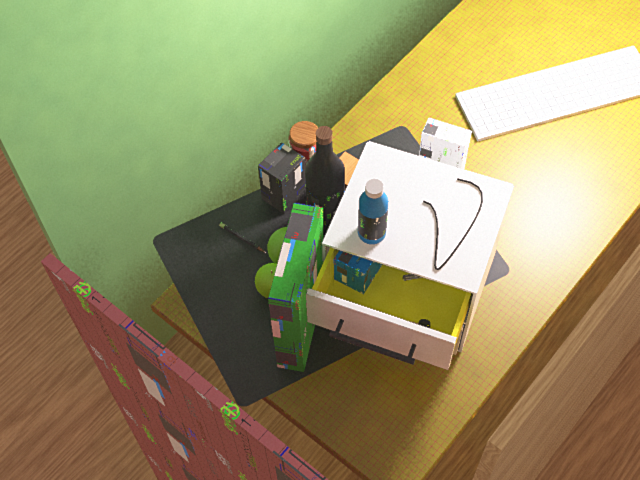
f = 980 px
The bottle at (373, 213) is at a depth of one hundred sixty-one centimetres.
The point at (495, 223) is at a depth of one hundred seventy-one centimetres.
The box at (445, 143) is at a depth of one hundred ninety-one centimetres.
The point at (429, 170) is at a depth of one hundred seventy-seven centimetres.
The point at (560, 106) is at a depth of two hundred twelve centimetres.
